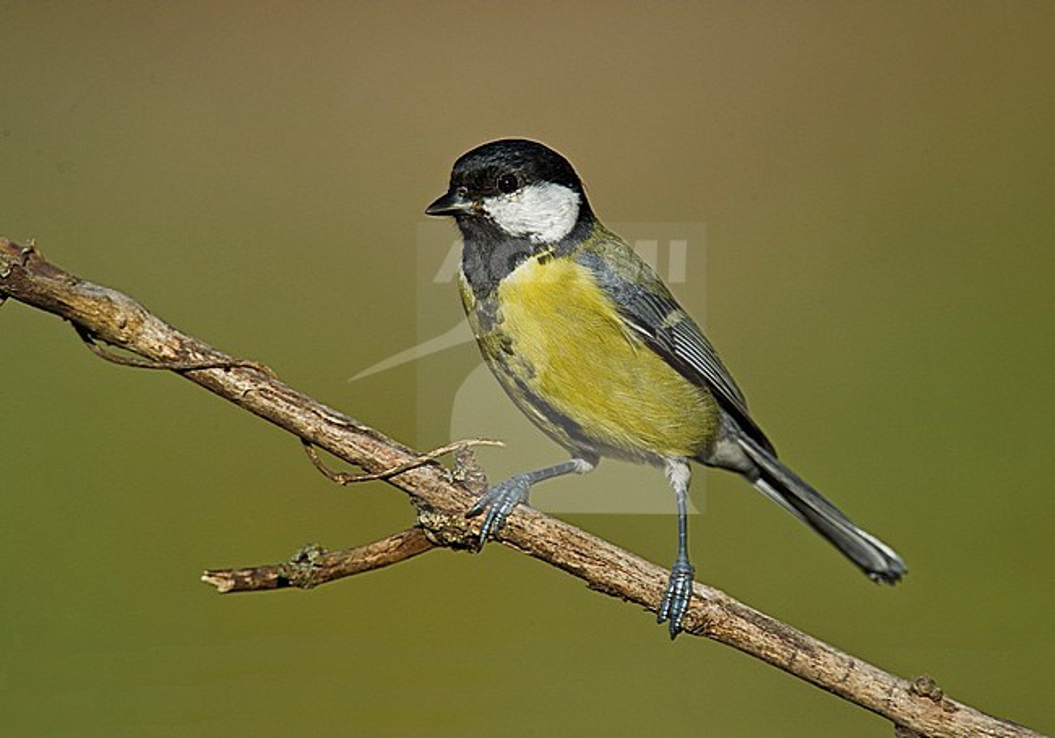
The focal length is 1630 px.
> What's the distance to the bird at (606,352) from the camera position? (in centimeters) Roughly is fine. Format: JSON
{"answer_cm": 36}
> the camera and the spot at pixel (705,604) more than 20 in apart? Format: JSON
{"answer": false}
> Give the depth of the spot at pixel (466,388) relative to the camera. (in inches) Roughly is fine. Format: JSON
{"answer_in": 14}
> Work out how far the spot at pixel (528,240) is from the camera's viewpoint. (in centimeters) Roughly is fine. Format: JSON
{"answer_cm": 36}
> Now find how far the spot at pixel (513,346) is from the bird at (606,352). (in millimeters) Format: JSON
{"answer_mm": 22}
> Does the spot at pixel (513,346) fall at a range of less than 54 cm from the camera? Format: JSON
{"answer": true}
